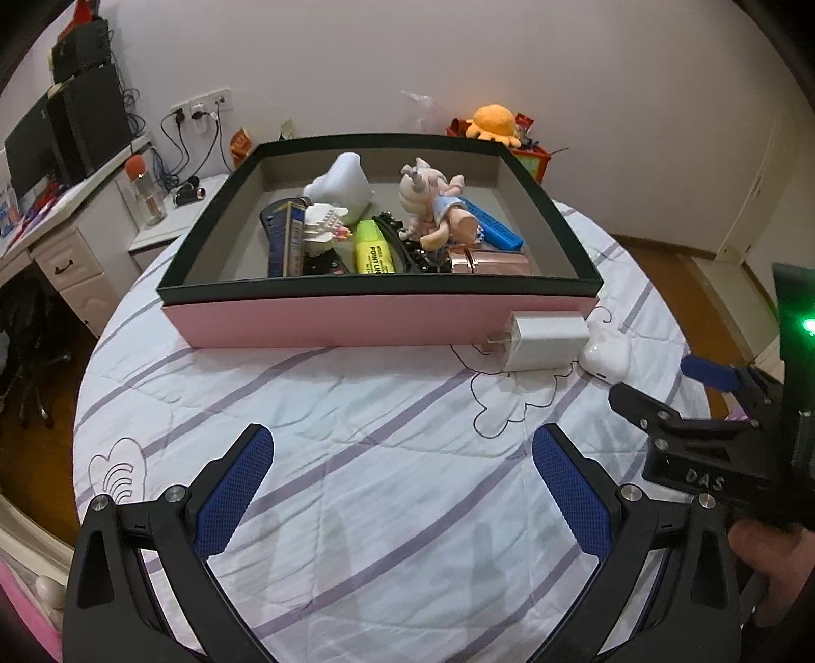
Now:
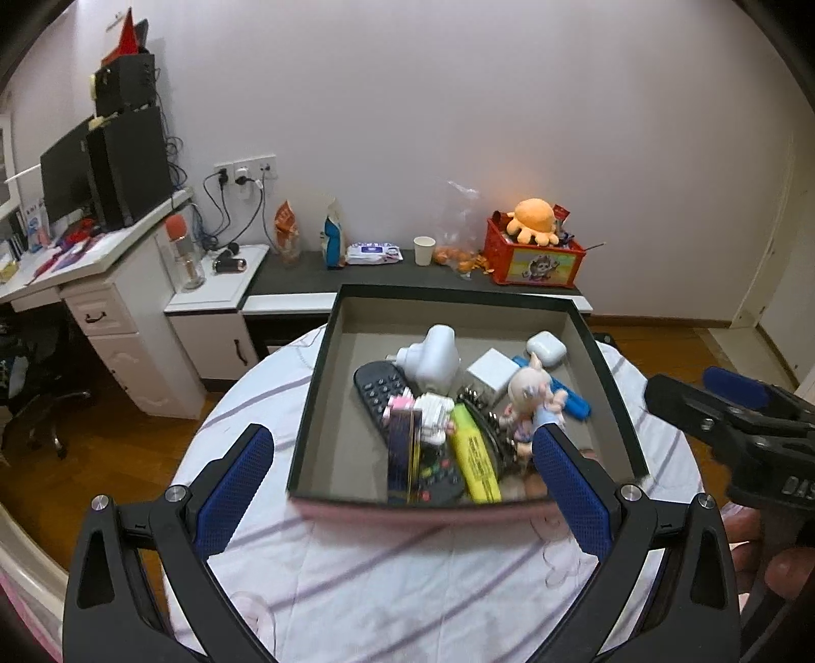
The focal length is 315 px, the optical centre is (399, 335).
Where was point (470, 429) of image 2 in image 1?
[374, 240]
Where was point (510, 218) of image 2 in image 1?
[468, 124]
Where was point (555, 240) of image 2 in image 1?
[517, 143]
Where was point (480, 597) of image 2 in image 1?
[381, 442]
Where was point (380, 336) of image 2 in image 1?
[299, 188]
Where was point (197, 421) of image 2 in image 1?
hidden
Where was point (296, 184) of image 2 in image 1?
[251, 112]
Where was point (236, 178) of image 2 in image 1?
[191, 114]
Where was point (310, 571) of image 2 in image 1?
[187, 403]
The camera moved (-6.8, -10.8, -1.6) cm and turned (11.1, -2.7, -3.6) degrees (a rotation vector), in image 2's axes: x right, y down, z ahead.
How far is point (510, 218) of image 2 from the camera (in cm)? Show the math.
In image 1: (468, 124)
Lens distortion: too large to triangulate
Depth ≈ 100.3 cm
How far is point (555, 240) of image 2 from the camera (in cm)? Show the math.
In image 1: (517, 143)
Lens distortion: too large to triangulate
Depth ≈ 94.3 cm
